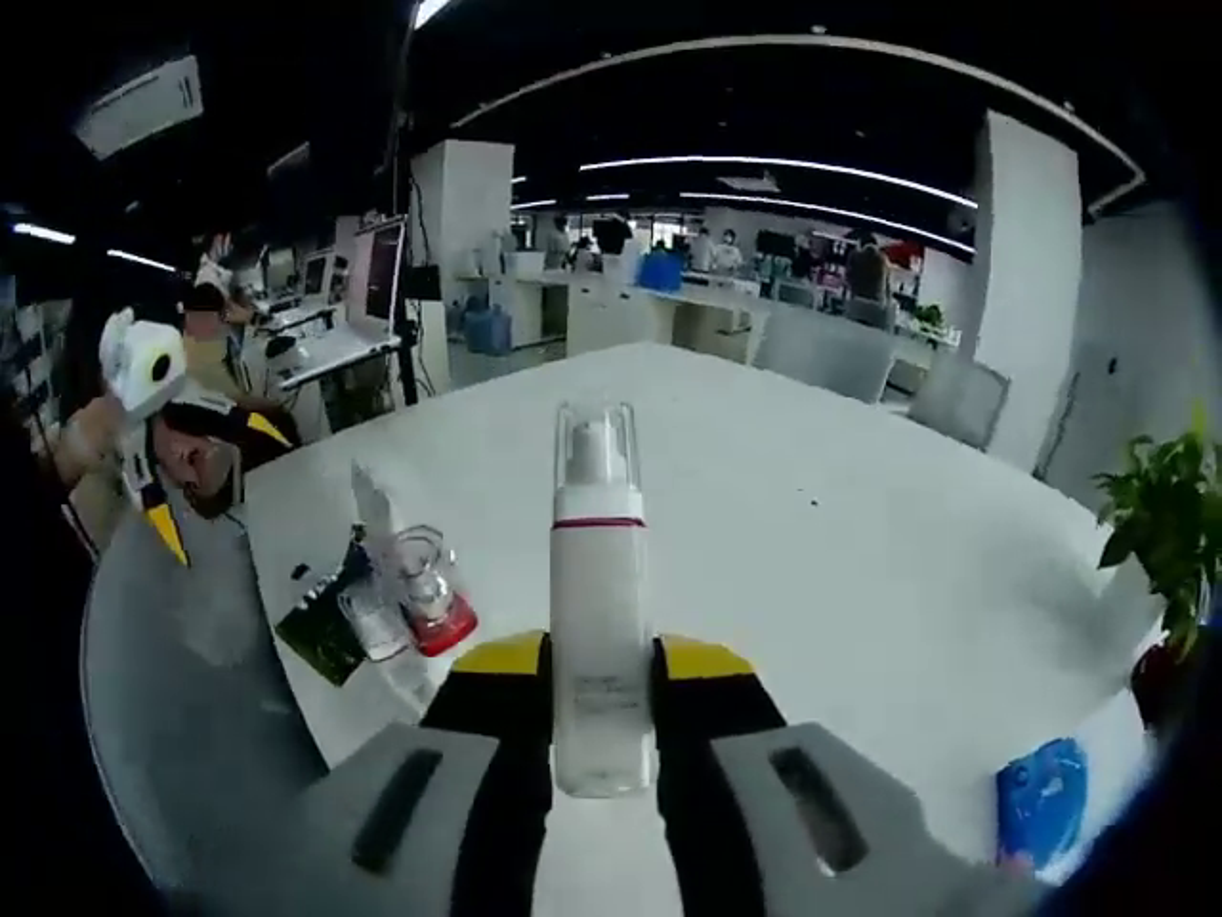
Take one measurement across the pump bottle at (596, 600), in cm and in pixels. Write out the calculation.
True size ≈ 2.6 cm
Opposite edges: (550, 600), (646, 600)
Apparent size = 646 - 550 = 96 px
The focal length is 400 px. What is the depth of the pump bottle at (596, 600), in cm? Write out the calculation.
Distance from the camera = focal length · true size / apparent size = 400 · 2.6 / 96 = 10.8 cm
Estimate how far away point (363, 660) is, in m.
0.262
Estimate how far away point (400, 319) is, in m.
0.678
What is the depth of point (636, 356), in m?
1.094
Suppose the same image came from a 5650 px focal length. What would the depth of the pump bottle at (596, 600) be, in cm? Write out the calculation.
Distance from the camera = focal length · true size / apparent size = 5650 · 2.6 / 96 = 153.0 cm
